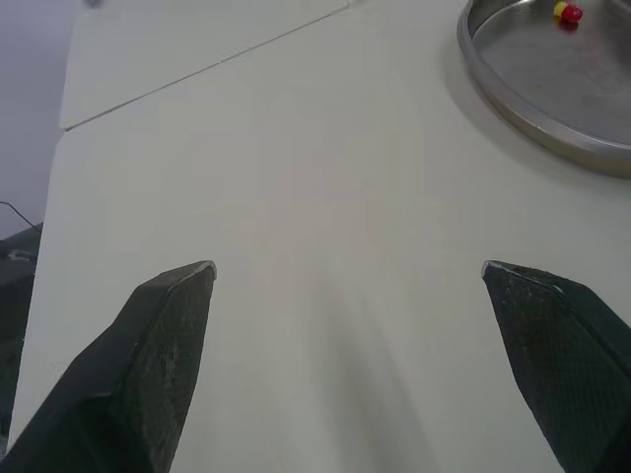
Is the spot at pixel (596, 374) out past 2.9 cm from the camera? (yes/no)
Yes

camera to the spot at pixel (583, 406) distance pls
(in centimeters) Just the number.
6.6

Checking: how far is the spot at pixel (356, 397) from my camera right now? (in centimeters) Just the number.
15.8

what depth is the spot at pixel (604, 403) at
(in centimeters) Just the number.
6.1

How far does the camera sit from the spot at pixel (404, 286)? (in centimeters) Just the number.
17.7

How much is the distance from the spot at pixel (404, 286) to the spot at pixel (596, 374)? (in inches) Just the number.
4.5

